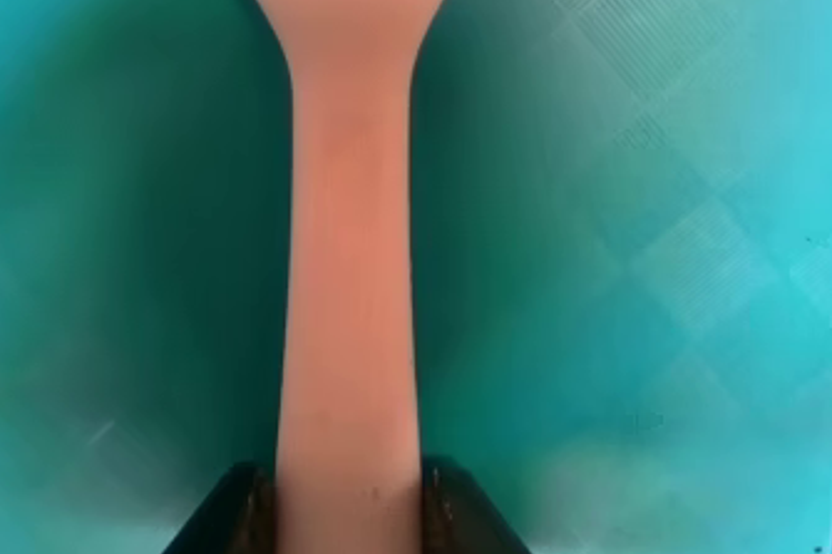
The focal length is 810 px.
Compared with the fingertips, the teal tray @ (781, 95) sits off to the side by 4.7 centimetres right.
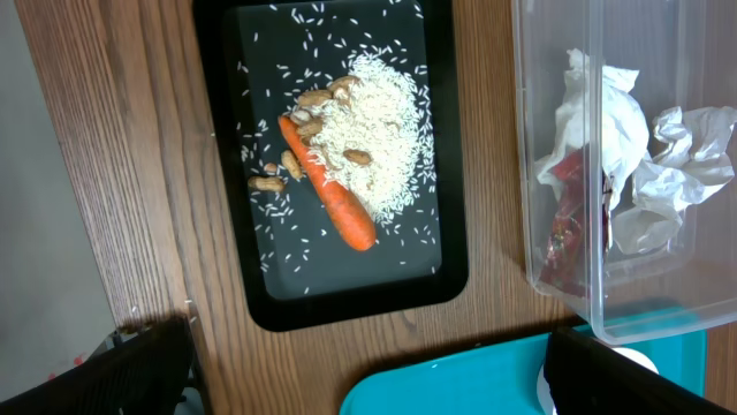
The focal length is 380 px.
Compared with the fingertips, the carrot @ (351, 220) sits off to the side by 1.5 centimetres left.
